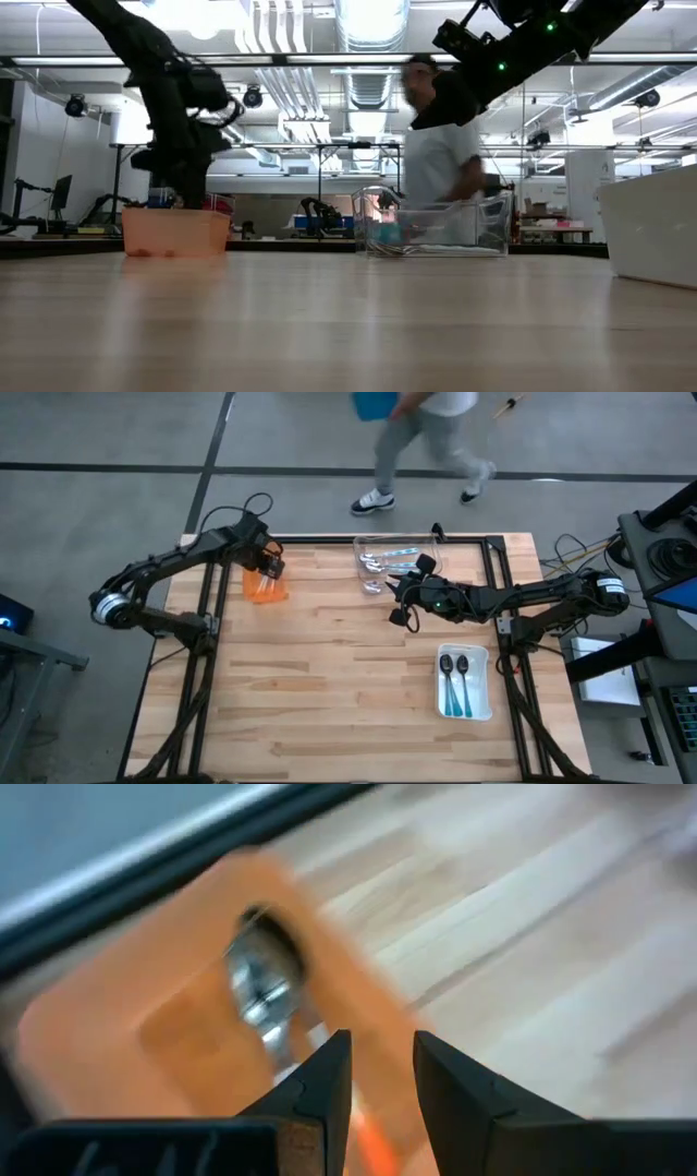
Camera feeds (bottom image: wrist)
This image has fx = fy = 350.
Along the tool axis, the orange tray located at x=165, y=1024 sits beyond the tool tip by 0.088 meters.
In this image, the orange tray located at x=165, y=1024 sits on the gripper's left.
